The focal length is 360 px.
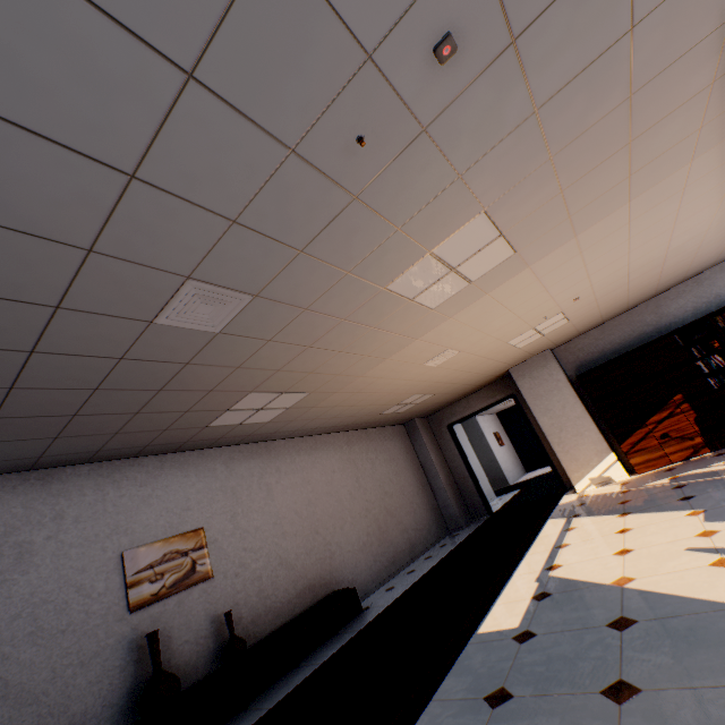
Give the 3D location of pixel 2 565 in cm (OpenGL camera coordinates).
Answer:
(-335, -189, -338)

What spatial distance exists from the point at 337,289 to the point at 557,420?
7086 mm

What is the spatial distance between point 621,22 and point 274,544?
6.36 meters

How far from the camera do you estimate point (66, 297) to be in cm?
200

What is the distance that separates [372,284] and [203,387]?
1.98m

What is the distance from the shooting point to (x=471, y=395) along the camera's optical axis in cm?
994

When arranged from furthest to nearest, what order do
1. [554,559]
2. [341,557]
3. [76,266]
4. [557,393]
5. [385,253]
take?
[557,393], [341,557], [554,559], [385,253], [76,266]

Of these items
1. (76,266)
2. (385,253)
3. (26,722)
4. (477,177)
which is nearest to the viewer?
(76,266)

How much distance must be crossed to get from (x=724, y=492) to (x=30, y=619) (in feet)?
24.7

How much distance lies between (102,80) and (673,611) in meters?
4.28

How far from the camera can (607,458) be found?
7.46 m

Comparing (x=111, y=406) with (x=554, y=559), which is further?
(x=554, y=559)

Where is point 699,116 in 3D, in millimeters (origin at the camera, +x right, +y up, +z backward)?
(2459, 1797, -2645)

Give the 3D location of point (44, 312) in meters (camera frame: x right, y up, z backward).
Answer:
(-1.79, 0.28, -2.04)

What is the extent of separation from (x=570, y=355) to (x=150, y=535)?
340 inches

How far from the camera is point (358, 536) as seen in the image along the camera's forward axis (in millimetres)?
6879

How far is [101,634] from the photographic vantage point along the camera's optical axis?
3633mm

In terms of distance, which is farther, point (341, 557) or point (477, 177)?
point (341, 557)

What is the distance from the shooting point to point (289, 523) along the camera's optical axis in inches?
232

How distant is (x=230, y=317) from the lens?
2725 mm

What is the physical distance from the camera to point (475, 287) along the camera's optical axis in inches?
152

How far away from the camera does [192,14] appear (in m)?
1.18

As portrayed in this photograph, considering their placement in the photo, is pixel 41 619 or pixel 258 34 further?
pixel 41 619
